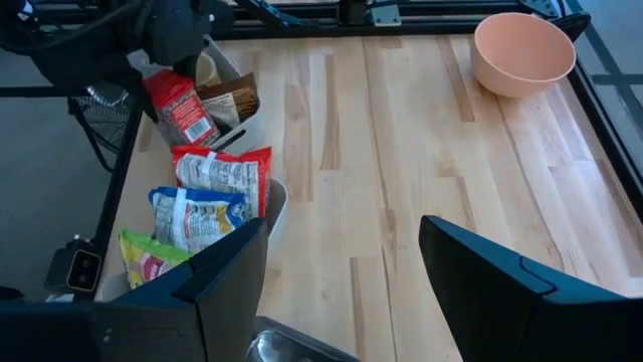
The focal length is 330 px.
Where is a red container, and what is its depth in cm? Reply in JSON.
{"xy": [182, 109], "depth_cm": 36.4}
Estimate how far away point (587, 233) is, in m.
0.439
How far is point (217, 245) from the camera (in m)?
0.083
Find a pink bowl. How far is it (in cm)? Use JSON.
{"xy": [523, 52], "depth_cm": 54.3}
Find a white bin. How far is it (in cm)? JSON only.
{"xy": [276, 205], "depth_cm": 40.0}
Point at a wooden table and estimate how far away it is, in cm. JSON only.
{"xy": [402, 151], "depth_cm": 49.8}
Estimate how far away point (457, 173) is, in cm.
48.0
